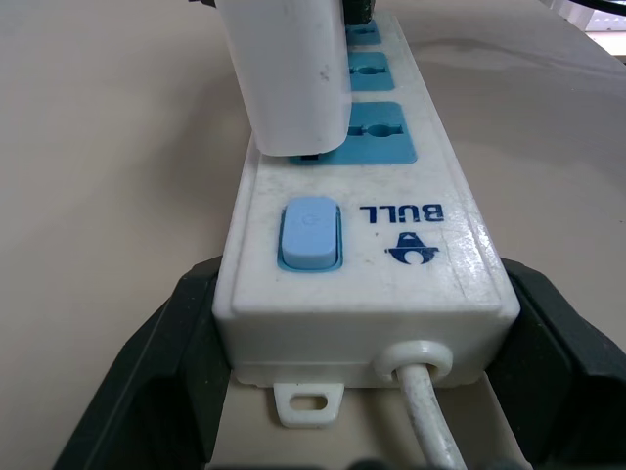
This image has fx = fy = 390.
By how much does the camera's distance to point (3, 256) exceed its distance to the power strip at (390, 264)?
4.7 centimeters.
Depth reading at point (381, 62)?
13.9 centimeters.
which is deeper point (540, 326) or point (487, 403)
Point (487, 403).
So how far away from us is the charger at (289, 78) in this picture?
7.6 centimeters.
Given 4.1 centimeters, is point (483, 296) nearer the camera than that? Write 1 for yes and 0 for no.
0
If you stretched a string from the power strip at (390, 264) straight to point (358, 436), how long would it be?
4.0 centimeters.
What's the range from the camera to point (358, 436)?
8.4 centimeters.
